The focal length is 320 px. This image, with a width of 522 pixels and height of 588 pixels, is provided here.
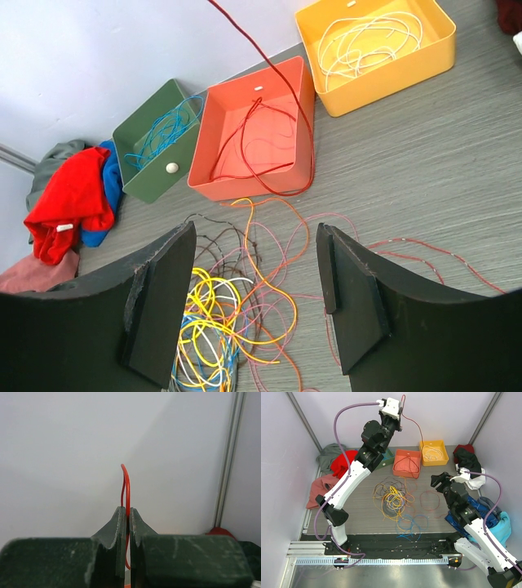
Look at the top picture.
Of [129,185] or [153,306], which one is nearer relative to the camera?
[153,306]

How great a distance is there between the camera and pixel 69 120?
74.5 centimetres

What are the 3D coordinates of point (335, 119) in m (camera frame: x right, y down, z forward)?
(0.111, -0.116, 0.484)

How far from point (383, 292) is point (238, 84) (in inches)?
20.40

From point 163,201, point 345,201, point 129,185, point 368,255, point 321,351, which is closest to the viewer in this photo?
point 368,255

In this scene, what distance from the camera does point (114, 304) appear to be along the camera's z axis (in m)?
0.071

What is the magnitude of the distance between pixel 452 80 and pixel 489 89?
4.5 centimetres

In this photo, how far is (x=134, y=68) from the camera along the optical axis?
632 millimetres

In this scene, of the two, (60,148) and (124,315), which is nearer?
(124,315)

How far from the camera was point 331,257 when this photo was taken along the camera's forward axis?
130 mm

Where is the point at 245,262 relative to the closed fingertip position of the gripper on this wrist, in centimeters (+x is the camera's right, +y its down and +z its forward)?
(-2.1, 7.6, 30.2)

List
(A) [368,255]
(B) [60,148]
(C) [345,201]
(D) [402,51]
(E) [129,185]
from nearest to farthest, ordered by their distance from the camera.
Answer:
(A) [368,255], (C) [345,201], (D) [402,51], (E) [129,185], (B) [60,148]

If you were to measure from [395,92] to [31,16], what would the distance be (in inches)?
23.82

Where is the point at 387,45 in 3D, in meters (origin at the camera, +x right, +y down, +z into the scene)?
(0.195, -0.233, 0.492)

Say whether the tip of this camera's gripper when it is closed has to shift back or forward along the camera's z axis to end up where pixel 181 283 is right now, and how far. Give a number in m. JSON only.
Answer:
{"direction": "back", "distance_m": 0.023}

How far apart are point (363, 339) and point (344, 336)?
0.074 feet

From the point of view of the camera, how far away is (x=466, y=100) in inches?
15.62

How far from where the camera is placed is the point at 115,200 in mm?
638

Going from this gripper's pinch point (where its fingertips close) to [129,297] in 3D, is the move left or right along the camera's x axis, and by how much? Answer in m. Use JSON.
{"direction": "left", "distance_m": 0.030}

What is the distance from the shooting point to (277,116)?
545 millimetres

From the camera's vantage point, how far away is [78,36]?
568 mm

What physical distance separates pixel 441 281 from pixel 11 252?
91.9 centimetres

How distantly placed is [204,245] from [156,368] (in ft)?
1.348

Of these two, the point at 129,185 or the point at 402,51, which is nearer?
the point at 402,51

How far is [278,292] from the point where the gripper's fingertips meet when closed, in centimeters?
28.0

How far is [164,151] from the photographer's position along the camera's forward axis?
1.785ft

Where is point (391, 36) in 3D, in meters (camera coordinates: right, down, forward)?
(0.201, -0.247, 0.495)
